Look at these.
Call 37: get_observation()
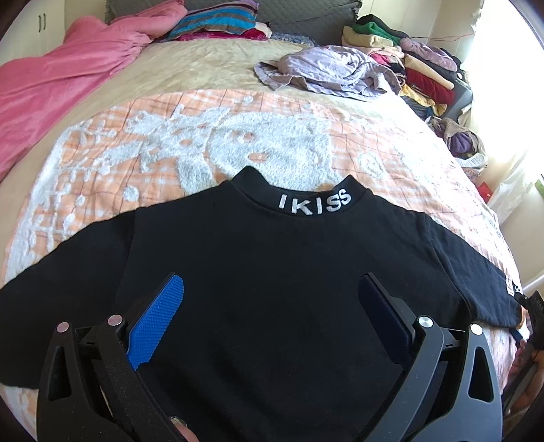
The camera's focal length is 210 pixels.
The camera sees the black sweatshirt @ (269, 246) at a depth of 19.1 cm.
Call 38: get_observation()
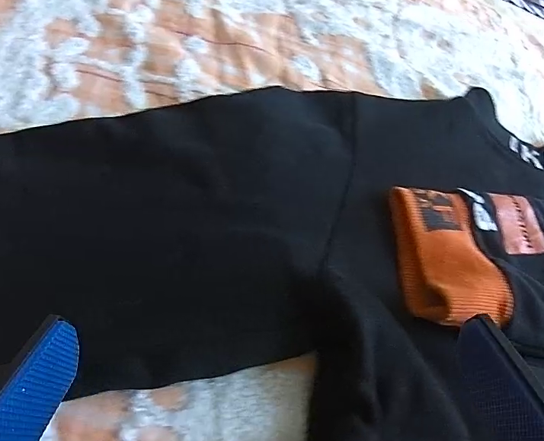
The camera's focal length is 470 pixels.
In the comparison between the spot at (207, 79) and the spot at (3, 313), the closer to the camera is the spot at (3, 313).
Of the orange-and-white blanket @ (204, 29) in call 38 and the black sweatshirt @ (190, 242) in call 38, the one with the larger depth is the orange-and-white blanket.
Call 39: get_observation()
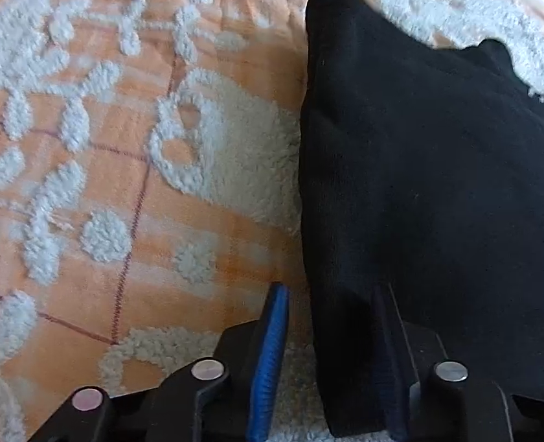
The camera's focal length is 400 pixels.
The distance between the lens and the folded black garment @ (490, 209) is 15.3 cm.
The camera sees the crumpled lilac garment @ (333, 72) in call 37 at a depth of 51.9 cm.
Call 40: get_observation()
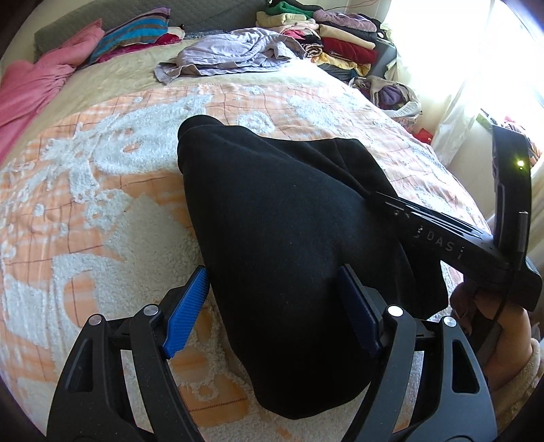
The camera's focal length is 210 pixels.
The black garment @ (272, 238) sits 11.8 cm from the camera.
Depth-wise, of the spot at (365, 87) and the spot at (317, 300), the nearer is the spot at (317, 300).
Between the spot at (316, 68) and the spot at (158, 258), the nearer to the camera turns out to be the spot at (158, 258).
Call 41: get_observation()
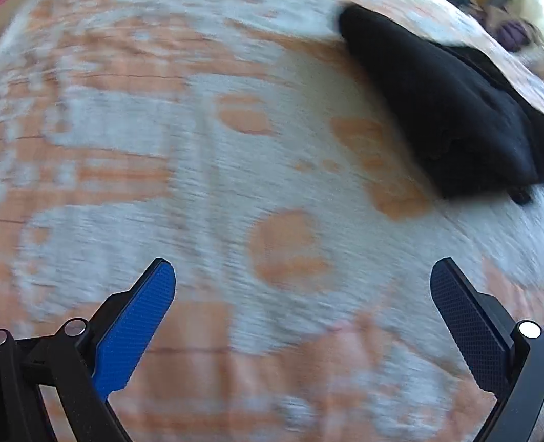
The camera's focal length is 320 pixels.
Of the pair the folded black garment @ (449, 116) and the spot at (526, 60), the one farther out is the spot at (526, 60).
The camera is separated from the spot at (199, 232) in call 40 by 13.2 cm.
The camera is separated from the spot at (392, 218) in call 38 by 25.1 cm.
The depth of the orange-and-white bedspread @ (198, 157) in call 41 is 20.9 cm.
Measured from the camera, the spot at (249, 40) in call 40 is 52.9 cm away.
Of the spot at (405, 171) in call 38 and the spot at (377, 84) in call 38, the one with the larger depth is the spot at (377, 84) in call 38.
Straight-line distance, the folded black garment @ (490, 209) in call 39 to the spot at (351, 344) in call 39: 8.9 cm.
